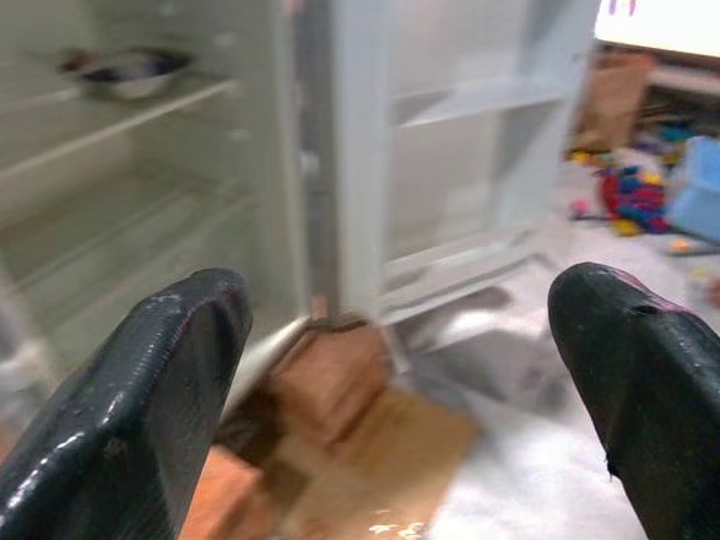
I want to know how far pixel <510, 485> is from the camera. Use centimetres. Roughly 91.1 cm.
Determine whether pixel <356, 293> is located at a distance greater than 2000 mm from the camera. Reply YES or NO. NO
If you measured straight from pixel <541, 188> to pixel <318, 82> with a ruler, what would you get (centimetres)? It comes to 45.8 cm.
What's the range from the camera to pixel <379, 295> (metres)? I'd estimate 0.812 m.
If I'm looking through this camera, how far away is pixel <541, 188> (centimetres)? Depth: 88.7 cm.
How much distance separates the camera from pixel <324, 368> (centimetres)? Roughly 88.5 cm.
